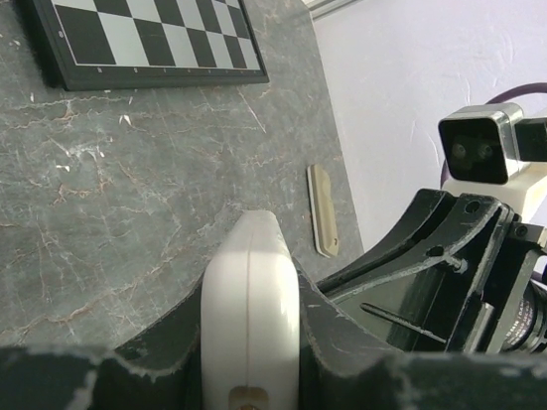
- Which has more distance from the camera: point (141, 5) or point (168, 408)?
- Point (141, 5).
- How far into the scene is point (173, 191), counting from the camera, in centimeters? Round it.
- 34cm.
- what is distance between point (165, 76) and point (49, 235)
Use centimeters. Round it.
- 16cm.
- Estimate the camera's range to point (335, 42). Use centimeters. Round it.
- 90cm.
